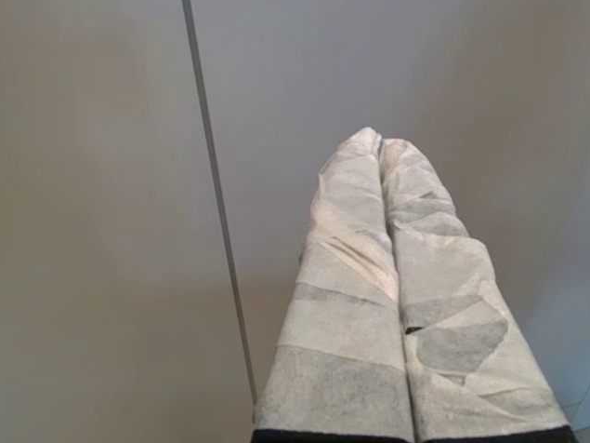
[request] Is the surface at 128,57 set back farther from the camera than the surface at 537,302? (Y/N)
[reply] N
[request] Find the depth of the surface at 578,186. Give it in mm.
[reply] 524 mm
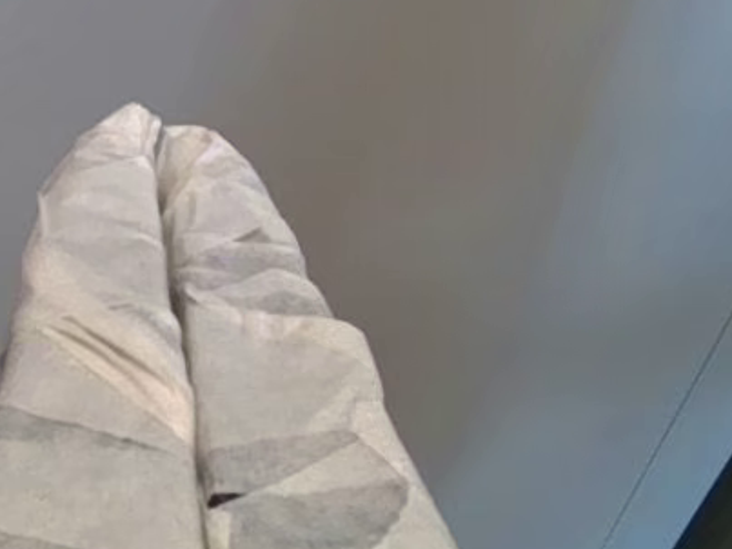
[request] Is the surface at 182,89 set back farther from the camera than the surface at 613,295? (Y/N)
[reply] N
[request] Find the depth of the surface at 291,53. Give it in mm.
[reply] 441 mm
